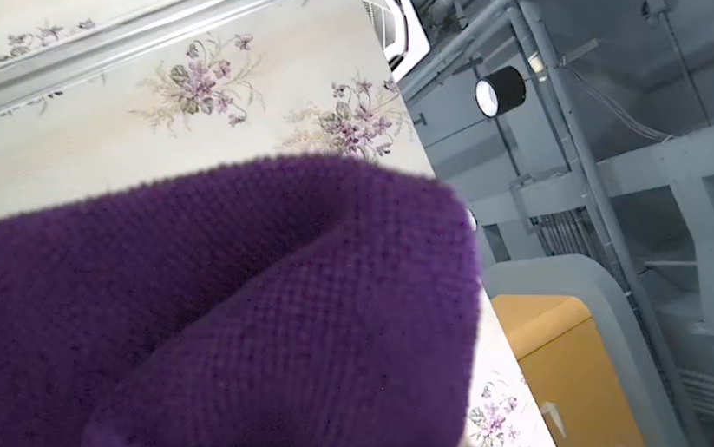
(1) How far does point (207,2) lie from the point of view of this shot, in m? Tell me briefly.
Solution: Approximately 0.755 metres.
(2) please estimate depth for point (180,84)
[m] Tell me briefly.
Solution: Point (180,84) sits about 0.764 metres away.
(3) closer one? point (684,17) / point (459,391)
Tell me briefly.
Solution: Point (459,391).
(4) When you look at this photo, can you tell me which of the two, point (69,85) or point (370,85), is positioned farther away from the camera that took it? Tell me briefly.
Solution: Point (370,85) is deeper.
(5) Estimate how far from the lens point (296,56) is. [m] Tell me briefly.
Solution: Its depth is about 0.809 metres.
